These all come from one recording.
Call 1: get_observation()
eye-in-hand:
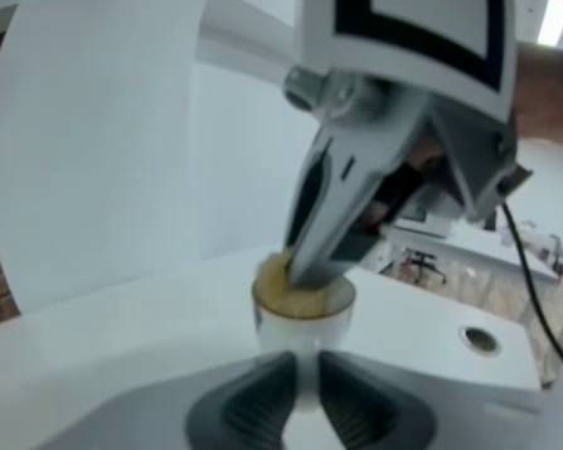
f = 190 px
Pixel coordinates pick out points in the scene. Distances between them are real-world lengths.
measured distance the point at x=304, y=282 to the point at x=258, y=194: 68.3 centimetres.
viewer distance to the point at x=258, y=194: 77.2 centimetres.
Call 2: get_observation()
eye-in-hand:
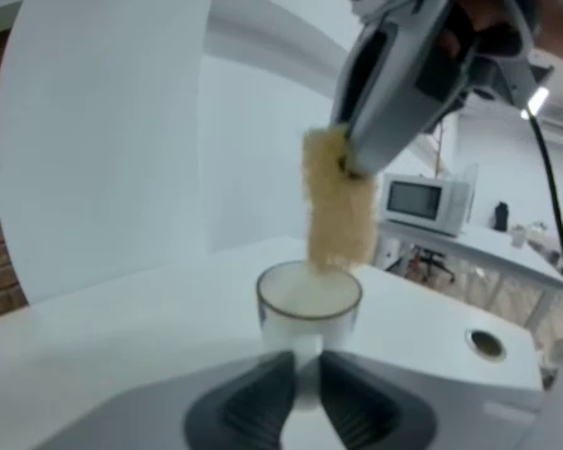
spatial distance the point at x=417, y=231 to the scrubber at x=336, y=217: 93.4 centimetres.
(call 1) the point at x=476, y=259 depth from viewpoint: 54.1 centimetres.
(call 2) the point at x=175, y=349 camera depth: 16.4 centimetres.
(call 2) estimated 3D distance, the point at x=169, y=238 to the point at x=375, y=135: 42.6 centimetres.
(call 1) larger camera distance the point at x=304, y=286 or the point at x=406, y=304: The point at x=406, y=304.
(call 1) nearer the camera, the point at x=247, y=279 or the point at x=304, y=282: The point at x=304, y=282.
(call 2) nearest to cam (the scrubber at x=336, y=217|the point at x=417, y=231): The scrubber at x=336, y=217.
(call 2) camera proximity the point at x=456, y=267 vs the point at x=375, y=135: The point at x=375, y=135.
